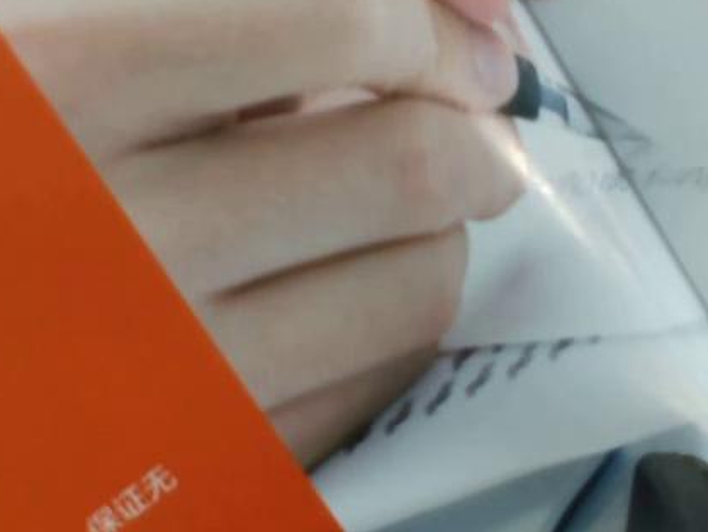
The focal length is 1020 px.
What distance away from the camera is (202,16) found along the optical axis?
0.091m

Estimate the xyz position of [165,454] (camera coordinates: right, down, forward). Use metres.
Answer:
(-0.015, 0.015, 0.083)

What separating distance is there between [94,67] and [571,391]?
0.062 metres

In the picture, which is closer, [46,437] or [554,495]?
[46,437]

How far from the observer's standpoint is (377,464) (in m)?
0.108

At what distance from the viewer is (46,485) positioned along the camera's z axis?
8.0 centimetres

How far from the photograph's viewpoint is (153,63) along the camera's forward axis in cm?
9.0

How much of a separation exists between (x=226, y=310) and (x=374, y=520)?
2.7cm

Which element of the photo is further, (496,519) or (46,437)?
(496,519)

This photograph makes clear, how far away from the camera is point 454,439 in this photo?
11.0 centimetres

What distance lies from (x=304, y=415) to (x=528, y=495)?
27 millimetres

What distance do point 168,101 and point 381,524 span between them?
0.049 meters

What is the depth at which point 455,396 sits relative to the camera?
111 mm

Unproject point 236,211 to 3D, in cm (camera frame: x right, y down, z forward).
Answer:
(-1.1, -0.5, 9.8)

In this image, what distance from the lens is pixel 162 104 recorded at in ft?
0.302

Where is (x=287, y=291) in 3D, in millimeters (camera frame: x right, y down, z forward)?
(-7, 3, 105)

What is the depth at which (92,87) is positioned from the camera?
0.288 feet

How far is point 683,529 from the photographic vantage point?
0.094m

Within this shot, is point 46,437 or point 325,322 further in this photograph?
point 325,322
